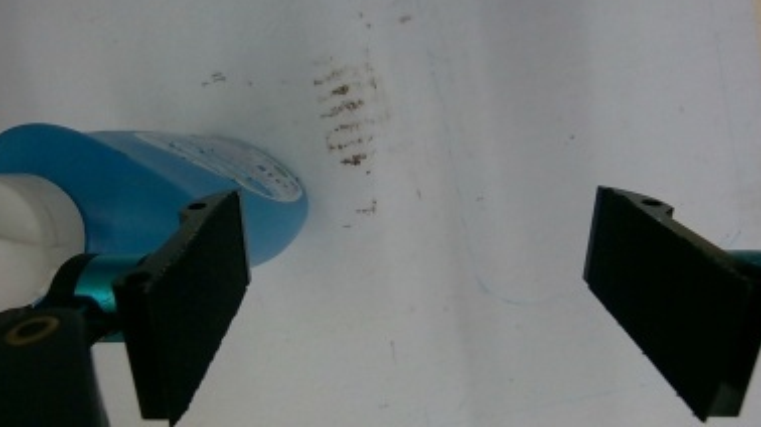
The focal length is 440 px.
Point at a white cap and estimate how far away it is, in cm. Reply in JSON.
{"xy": [13, 220], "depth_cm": 10.9}
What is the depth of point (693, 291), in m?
0.071
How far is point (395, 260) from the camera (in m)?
0.290
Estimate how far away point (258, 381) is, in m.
0.300
